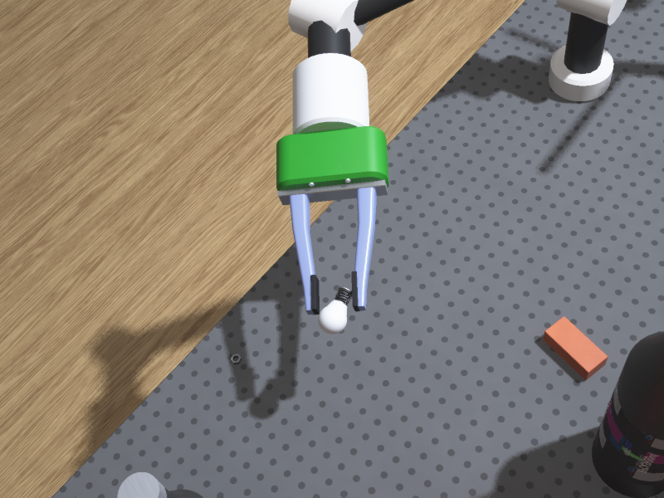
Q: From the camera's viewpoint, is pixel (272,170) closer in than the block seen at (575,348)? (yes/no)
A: No.
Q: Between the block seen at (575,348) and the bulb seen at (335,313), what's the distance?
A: 263 mm.
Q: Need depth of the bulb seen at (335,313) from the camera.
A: 706 mm.
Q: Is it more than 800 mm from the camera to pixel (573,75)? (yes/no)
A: Yes.
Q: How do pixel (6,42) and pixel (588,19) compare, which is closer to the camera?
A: Pixel (588,19).
